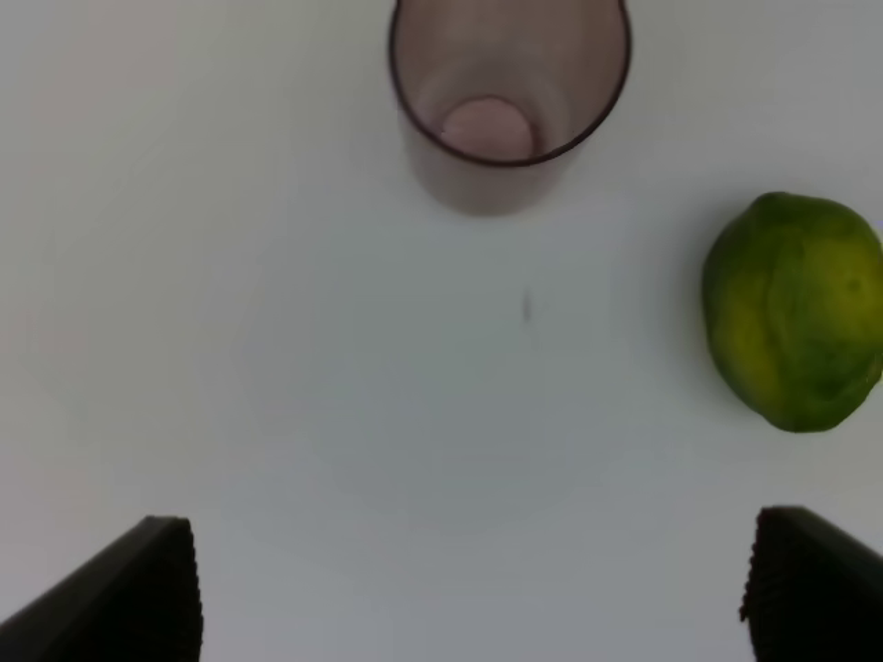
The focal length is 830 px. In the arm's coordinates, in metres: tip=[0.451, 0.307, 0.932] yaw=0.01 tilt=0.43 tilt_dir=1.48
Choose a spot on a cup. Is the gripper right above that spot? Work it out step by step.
Cup: pixel (509, 104)
Going straight down, the gripper lands at: (434, 428)
Error right in the picture ≈ 0.031 m
Error up in the picture ≈ 0.129 m
Picture right, in the arm's axes = (cos(yaw), sin(yaw)) = (cos(0.01), sin(0.01)) = (1.000, 0.010)
Picture up, in the arm's axes = (-sin(yaw), cos(yaw)) = (-0.010, 1.000)
Move = error right × picture right + error up × picture up = 0.031 × (1.000, 0.010) + 0.129 × (-0.010, 1.000) = (0.030, 0.129) m
Target = tip + move = (0.451, 0.307) + (0.030, 0.129) = (0.481, 0.436) m
Distance to move = √(0.030² + 0.129²) = 0.132 m
Lined up (within 0.02 m)? 0.132 ≥ 0.02, so no
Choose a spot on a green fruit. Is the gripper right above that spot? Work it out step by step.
Green fruit: pixel (794, 311)
Going straight down, the gripper lands at: (434, 428)
Error right in the picture ≈ 0.116 m
Error up in the picture ≈ 0.042 m
Picture right, in the arm's axes = (cos(yaw), sin(yaw)) = (cos(0.01), sin(0.01)) = (1.000, 0.010)
Picture up, in the arm's axes = (-sin(yaw), cos(yaw)) = (-0.010, 1.000)
Move = error right × picture right + error up × picture up = 0.116 × (1.000, 0.010) + 0.042 × (-0.010, 1.000) = (0.116, 0.043) m
Target = tip + move = (0.451, 0.307) + (0.116, 0.043) = (0.567, 0.350) m
Distance to move = √(0.116² + 0.043²) = 0.124 m
Lined up (within 0.02 m)? 0.124 ≥ 0.02, so no
